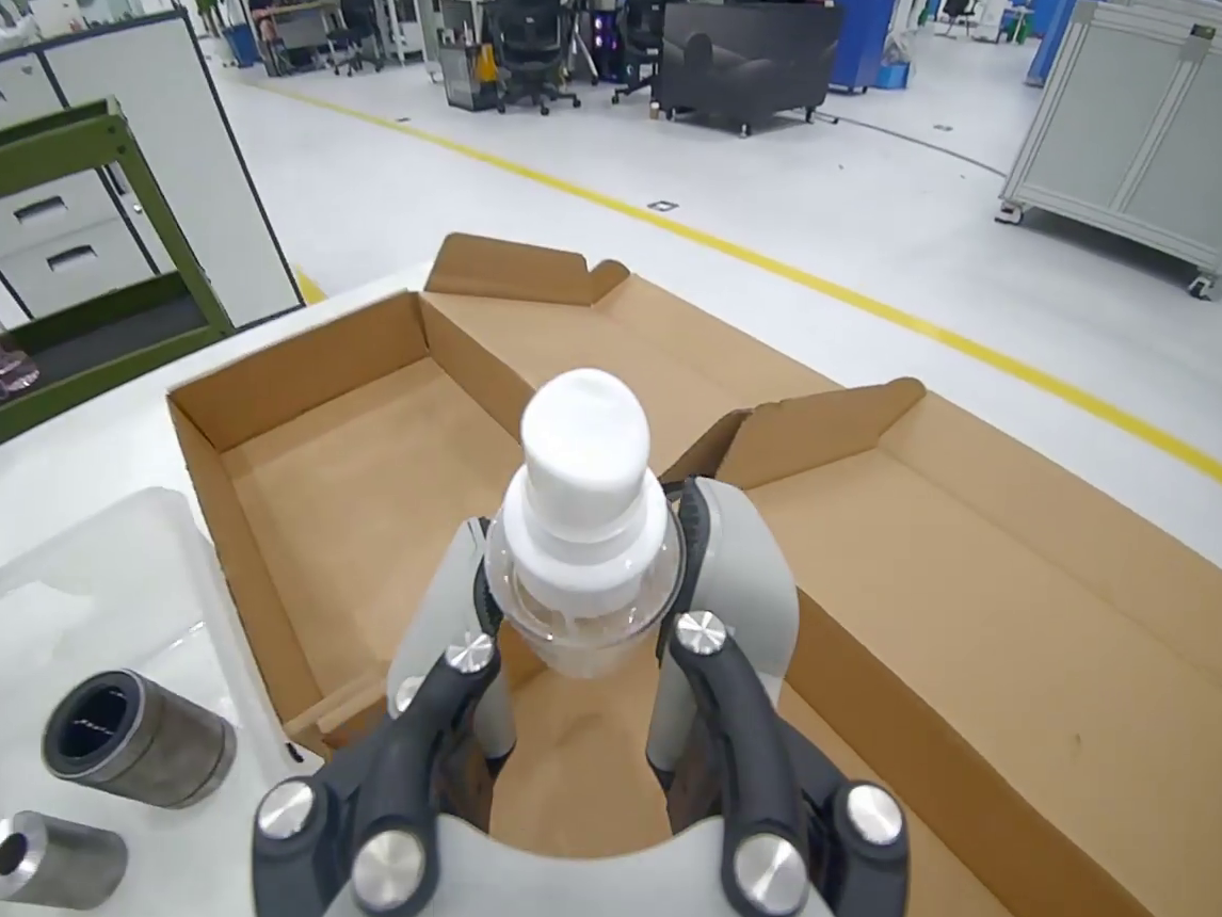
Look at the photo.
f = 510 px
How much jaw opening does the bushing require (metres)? Around 0.055 meters, I'd say.
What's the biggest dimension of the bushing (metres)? Best guess, 0.083 meters.
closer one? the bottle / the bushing The bottle, it seems.
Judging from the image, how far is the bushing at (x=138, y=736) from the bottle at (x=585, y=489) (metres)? They're about 0.269 meters apart.
